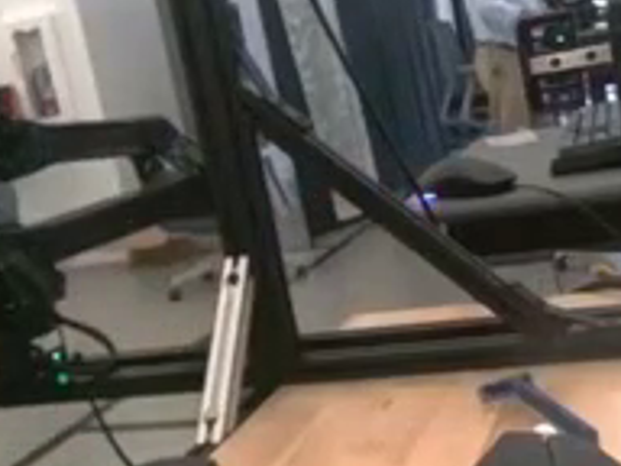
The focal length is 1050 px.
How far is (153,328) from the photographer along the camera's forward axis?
3.140 ft

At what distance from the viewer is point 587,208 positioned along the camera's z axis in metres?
1.054

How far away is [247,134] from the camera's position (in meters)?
0.801

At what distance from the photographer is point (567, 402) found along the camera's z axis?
2.225 feet

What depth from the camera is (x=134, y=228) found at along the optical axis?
0.905 meters

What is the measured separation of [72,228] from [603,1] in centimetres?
49.8

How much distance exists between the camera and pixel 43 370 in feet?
2.985

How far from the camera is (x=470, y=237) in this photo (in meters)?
1.109

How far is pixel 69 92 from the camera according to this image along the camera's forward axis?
16.130 ft

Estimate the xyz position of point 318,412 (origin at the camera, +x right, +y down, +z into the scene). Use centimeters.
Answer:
(0.8, 13.0, 75.8)

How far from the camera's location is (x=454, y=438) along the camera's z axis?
65.7 cm

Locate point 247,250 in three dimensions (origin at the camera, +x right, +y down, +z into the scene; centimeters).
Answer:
(-4.4, 1.5, 81.4)

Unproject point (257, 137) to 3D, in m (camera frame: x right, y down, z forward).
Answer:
(-0.036, -0.070, 0.806)
